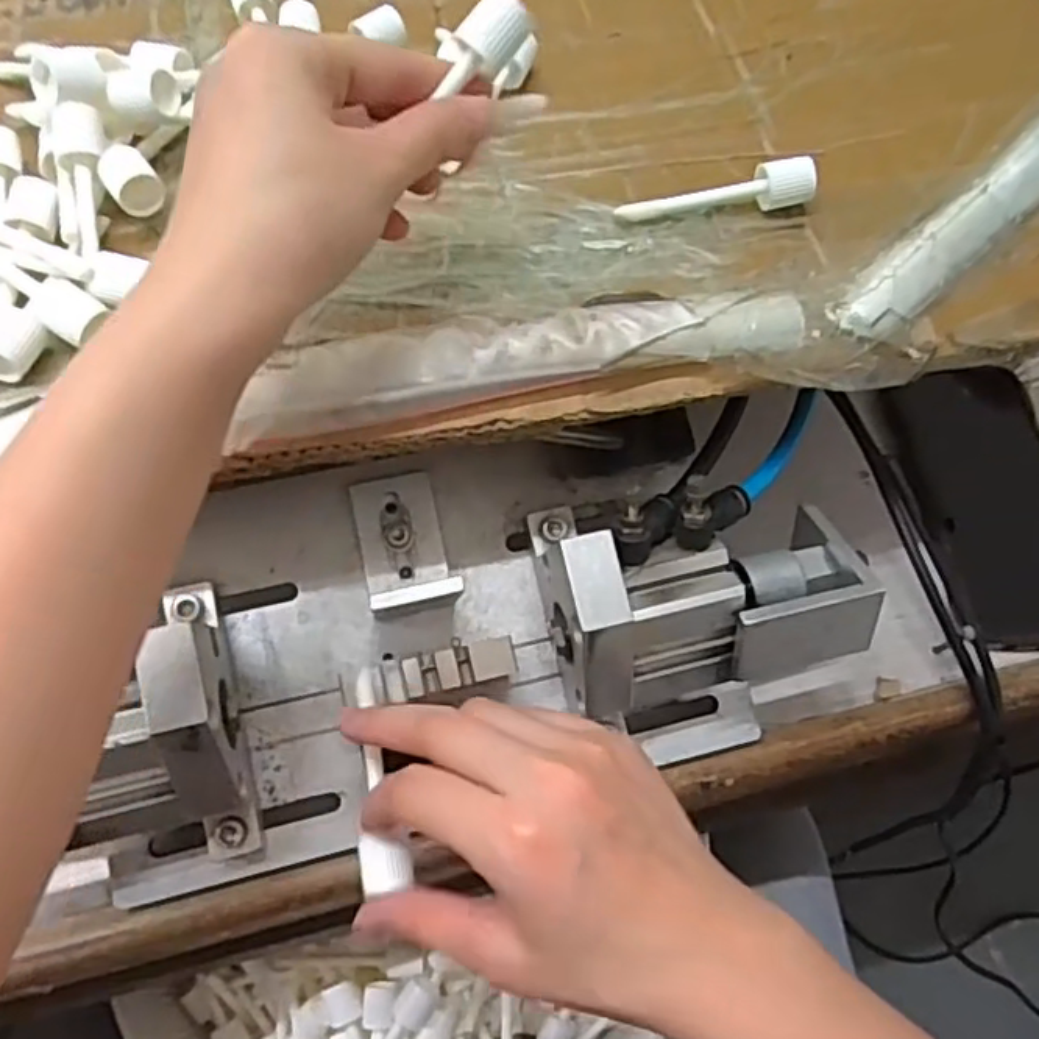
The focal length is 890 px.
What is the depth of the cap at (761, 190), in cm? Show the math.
Endpoints: (615, 217), (818, 178)
Real size ≈ 8.5 cm
Size in pixels = √((818 − 615)² + (217 − 178)²) = 207 px
Distance = focal length × real size ÷ size in pixels = 890 × 8.5 ÷ 207 = 36.5 cm
